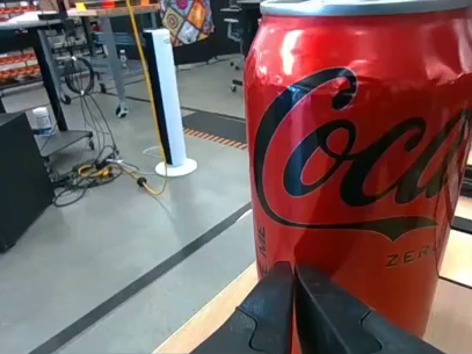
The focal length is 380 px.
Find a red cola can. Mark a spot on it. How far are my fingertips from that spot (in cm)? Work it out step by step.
Where the fingertips would meet: at (293, 278), depth ≈ 11.0 cm
Red cola can: at (367, 67), depth ≈ 8.5 cm
Ahead = object depth - fingertip depth = 8.5 - 11.0 = -2.5 cm
Right of the fingertips ≈ 1.5 cm
Down from the fingertips ≈ -5.2 cm
Total distance = sqrt(ahead^2 + right^2 + down^2) = sqrt((-2.5)^2 + 1.5^2 + (-5.2)^2) = 6.0 cm
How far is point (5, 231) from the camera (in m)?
1.88
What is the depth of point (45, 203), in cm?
225.9
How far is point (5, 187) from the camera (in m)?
1.90
